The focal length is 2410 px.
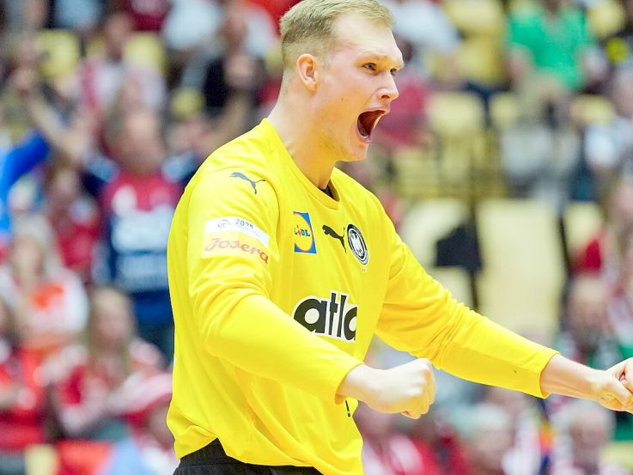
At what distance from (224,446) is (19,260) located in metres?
8.88

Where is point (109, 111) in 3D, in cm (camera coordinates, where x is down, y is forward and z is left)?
(-87, 1666, 143)

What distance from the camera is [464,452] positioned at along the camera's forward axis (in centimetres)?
1471

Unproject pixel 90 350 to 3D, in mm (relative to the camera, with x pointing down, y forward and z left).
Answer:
(679, 14460, 1352)

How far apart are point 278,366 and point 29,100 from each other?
1117cm

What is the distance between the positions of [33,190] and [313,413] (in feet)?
32.2

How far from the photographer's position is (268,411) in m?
6.34

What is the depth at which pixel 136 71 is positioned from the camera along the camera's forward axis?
1766 cm

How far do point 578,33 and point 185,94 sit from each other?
4.92 metres

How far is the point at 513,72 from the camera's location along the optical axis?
21.3 meters

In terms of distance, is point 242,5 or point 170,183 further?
point 242,5

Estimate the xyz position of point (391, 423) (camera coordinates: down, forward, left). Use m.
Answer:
(1.15, 14.83, -0.46)

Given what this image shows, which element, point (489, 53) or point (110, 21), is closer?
point (110, 21)

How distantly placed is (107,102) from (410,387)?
1206 centimetres

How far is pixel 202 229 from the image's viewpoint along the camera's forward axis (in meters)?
5.99

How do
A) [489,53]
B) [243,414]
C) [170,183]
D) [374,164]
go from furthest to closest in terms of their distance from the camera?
[489,53] > [374,164] > [170,183] > [243,414]

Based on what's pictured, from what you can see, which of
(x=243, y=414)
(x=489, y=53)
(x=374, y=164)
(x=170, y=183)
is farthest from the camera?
(x=489, y=53)

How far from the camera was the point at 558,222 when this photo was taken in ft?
63.4

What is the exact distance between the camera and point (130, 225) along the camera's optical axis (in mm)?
15520

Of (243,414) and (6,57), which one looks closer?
(243,414)

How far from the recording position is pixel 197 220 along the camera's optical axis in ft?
20.0

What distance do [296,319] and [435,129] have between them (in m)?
14.1

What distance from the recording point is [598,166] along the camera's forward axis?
1992 cm
